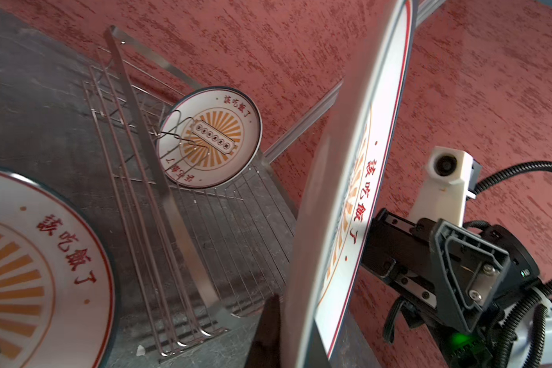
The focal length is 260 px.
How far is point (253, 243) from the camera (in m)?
0.531
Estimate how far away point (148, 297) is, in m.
0.284
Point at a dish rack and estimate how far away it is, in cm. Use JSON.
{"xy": [209, 240], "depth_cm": 42.1}
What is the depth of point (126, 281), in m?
0.276
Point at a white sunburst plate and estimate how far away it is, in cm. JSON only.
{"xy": [212, 127], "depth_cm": 44.4}
